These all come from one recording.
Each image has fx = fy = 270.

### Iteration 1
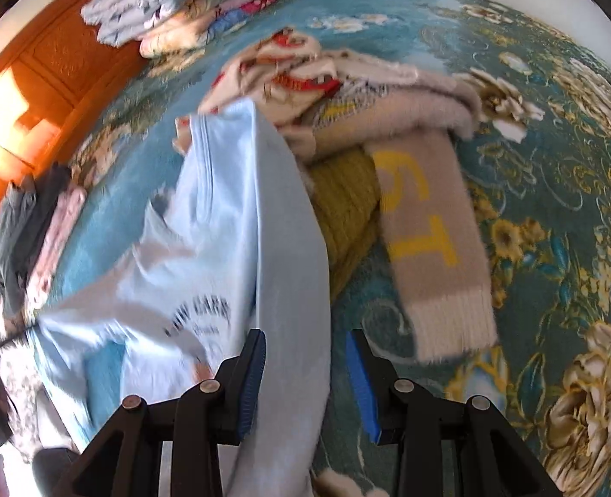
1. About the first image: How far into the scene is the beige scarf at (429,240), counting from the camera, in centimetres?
Roughly 19.9 centimetres
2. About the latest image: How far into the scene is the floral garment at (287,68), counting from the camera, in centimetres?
Roughly 22.3 centimetres

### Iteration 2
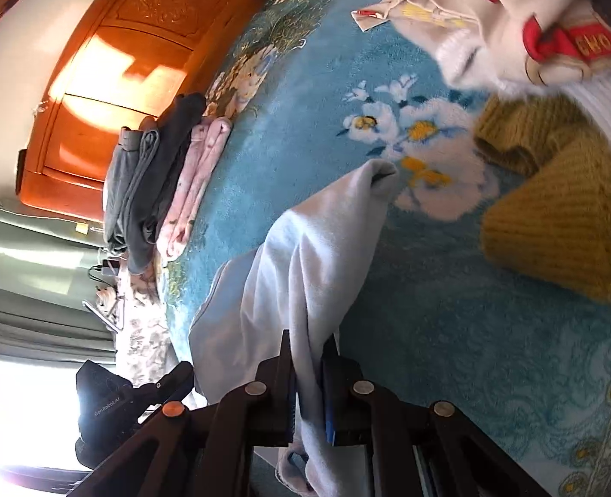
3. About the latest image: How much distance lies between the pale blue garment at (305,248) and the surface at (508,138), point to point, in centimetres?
Roughly 13.4 centimetres

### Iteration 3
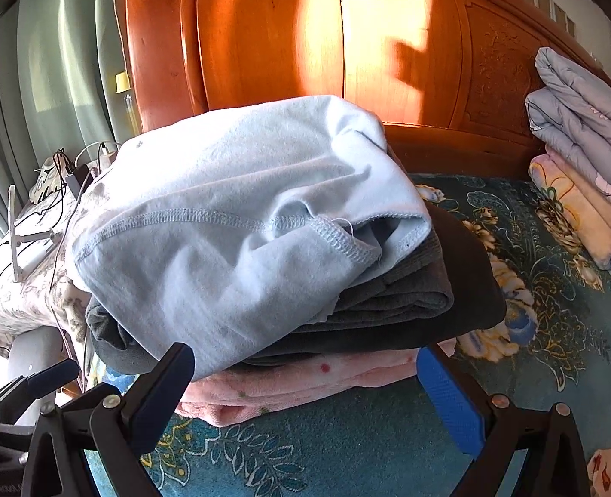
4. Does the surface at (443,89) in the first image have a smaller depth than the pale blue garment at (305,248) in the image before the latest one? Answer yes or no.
No
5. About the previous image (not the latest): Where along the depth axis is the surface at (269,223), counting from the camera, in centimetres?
Roughly 31.9 centimetres
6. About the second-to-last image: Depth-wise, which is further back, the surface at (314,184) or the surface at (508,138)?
The surface at (314,184)
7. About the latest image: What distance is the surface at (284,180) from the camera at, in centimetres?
Roughly 14.5 centimetres
